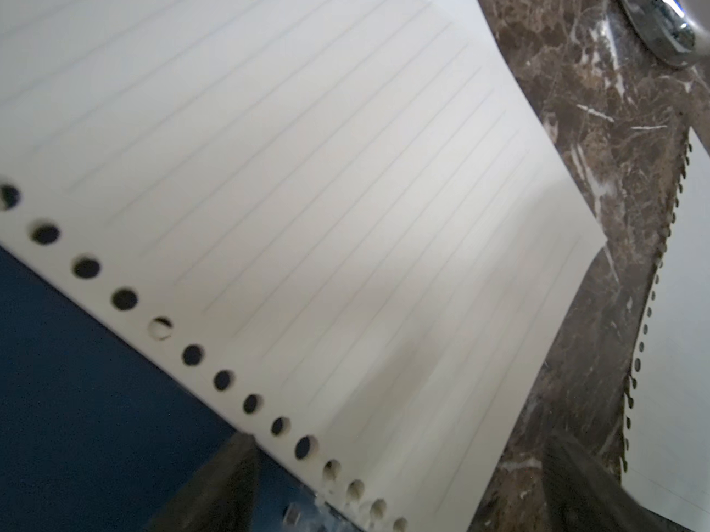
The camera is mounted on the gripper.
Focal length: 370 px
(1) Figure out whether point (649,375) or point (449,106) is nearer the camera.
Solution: Point (449,106)
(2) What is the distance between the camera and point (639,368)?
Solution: 18.1 centimeters
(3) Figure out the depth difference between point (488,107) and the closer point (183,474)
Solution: 4.0 centimeters
